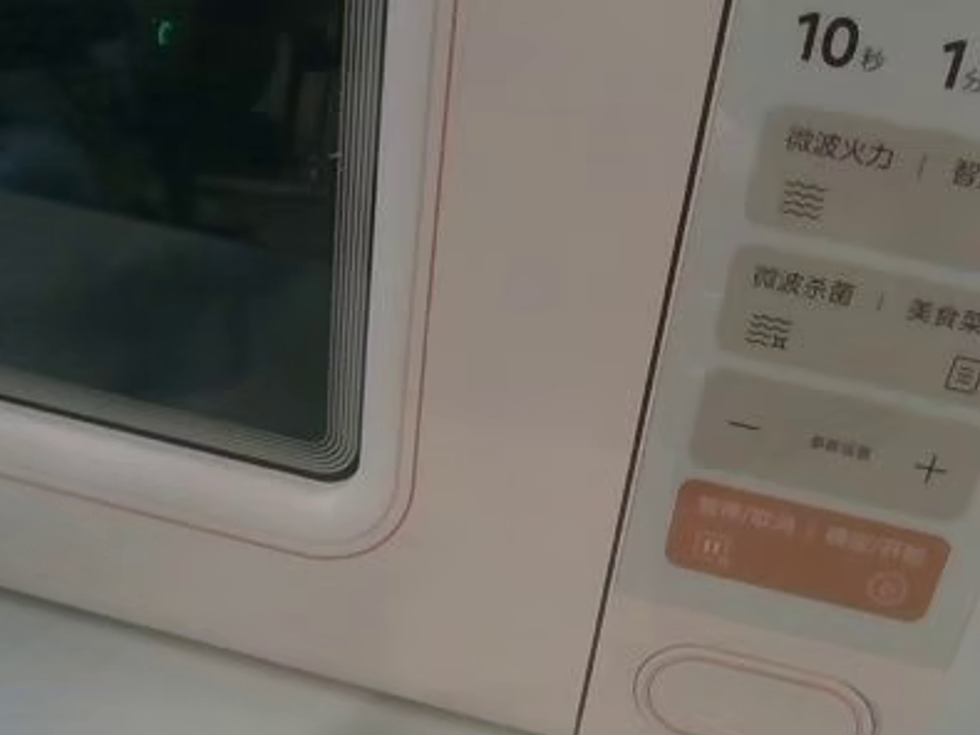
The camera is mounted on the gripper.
- What's the distance to the button from the camera position?
- Roughly 0.233 meters.
- What would a ruler say the orange key is, lengthwise?
- Roughly 0.058 meters.
- How far off is the orange key from whoever took this picture?
- Roughly 0.211 meters.
